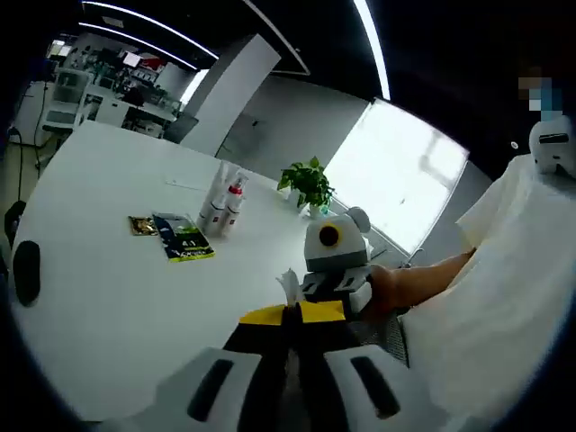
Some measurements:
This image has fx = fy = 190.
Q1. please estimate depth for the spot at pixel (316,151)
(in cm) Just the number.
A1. 282.8

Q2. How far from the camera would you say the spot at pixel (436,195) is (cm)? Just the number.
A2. 201.7

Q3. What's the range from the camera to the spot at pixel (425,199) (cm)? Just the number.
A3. 209.4

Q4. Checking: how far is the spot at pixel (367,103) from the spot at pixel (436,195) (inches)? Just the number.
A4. 69.8

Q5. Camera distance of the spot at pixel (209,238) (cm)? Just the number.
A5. 44.9

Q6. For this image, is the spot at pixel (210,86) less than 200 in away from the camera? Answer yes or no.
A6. Yes

